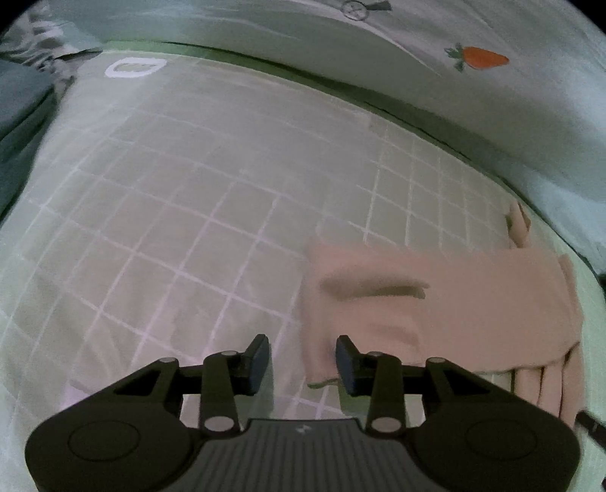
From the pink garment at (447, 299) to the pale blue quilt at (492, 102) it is 247 mm.
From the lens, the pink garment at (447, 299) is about 212 mm away.
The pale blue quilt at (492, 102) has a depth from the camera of 231 mm.
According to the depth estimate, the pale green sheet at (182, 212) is 184 mm from the camera.
